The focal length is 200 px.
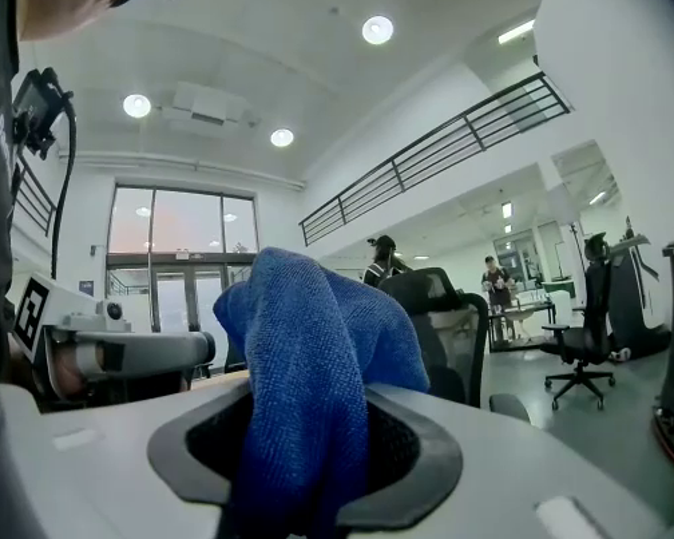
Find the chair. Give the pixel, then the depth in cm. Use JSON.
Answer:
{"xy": [445, 335], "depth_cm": 73.5}

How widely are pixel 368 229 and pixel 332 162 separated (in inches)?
88.51

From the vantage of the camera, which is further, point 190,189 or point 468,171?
point 190,189

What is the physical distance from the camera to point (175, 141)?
3145mm

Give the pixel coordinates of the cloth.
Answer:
(306, 345)

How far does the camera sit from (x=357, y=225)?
4318 millimetres

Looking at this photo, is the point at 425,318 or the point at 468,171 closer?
the point at 425,318

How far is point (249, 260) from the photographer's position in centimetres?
468.5

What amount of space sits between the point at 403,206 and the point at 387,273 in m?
2.393

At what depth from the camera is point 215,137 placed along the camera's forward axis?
3.467 metres

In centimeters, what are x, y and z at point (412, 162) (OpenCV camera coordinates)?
(142.7, -196.1, 347.3)

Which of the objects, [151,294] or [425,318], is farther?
[151,294]

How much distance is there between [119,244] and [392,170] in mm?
5722

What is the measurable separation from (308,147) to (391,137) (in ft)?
7.360

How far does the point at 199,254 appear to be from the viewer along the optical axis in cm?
386.5

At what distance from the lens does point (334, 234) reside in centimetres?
479.4

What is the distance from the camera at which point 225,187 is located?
4.442 metres

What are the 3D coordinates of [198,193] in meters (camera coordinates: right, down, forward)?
(-3.370, -1.961, 4.145)

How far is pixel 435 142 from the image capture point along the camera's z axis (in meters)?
3.127
